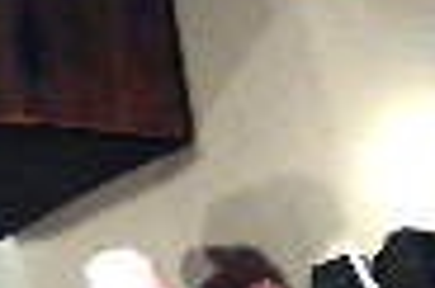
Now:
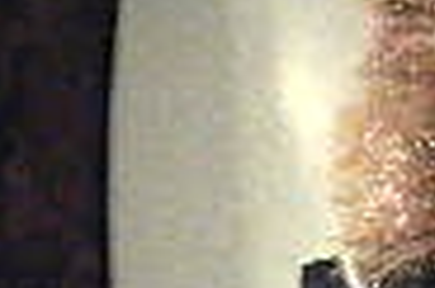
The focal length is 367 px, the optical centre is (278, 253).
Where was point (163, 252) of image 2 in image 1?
out of view
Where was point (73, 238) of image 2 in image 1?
out of view
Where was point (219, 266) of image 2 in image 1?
out of view
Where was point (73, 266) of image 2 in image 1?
out of view
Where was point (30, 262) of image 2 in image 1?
out of view
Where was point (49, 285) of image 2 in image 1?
out of view
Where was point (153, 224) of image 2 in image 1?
out of view
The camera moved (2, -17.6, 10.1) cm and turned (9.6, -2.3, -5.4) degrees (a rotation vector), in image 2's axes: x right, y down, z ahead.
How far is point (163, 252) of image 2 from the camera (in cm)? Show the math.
Match in image 1: out of view, so can't triangulate
Estimated depth ≈ 11.8 cm
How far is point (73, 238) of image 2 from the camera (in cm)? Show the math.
Match in image 1: out of view, so can't triangulate
Estimated depth ≈ 12.9 cm
